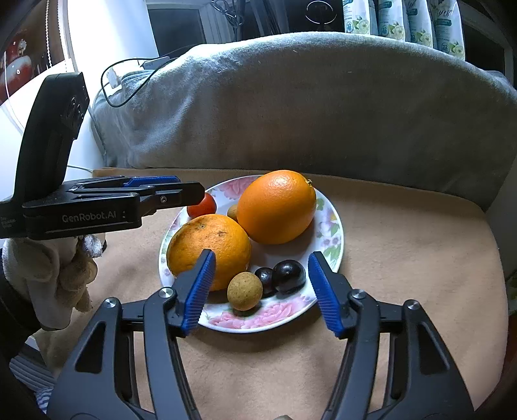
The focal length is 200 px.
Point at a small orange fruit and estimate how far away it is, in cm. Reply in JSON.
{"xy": [277, 207], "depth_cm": 15.8}
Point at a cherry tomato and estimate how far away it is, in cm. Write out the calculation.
Pixel: (207, 206)
Edges: (191, 217), (214, 199)
Span in pixels = √((214 − 191)² + (217 − 199)²) = 29 px
Physical span ≈ 3.1 cm
Depth = focal length × physical span / span in pixels = 200 × 3.1 / 29 = 21.4 cm
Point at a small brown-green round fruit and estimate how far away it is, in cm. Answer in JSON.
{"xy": [245, 288], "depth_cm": 13.3}
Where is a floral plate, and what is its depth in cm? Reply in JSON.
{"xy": [323, 235], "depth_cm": 17.3}
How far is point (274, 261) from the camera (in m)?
0.182
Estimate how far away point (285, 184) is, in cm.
16.2
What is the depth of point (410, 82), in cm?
12.1
